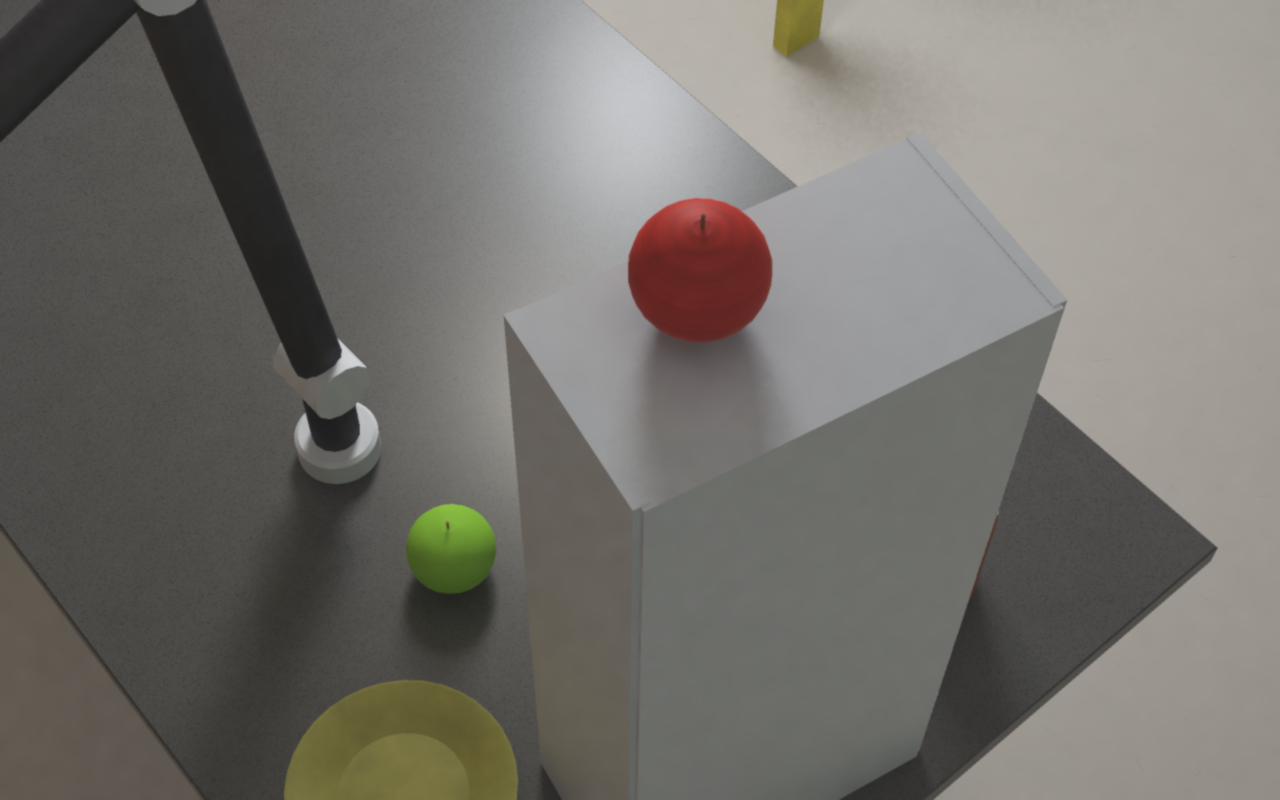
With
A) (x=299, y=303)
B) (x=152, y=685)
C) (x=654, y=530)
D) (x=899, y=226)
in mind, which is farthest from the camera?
(x=152, y=685)

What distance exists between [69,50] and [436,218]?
0.776 m

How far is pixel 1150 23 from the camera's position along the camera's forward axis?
342.7cm

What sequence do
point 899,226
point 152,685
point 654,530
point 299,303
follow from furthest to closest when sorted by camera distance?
point 152,685
point 299,303
point 899,226
point 654,530

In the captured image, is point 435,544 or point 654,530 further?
point 435,544

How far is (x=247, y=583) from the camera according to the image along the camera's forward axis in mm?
1737

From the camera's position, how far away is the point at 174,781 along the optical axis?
2570mm

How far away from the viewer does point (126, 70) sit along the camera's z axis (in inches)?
82.99

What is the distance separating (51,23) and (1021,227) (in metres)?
2.186

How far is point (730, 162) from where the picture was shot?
2.039m

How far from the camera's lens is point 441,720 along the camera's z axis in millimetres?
1649

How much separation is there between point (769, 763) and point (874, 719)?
0.107 metres

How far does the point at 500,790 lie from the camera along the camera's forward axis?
160.7 centimetres

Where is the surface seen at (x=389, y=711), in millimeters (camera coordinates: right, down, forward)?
(-223, 277, 1652)

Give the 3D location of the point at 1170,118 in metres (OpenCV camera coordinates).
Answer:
(0.941, -0.500, 3.293)

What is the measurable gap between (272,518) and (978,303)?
88.7cm

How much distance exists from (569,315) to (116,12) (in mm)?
393

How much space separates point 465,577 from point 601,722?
0.384 m

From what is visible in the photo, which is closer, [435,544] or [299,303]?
[299,303]

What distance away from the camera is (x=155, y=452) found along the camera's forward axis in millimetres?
1818

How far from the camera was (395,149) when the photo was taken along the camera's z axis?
6.708 ft

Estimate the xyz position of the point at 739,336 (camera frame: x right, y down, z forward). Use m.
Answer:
(0.058, -0.037, 1.089)

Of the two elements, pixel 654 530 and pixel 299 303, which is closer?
pixel 654 530
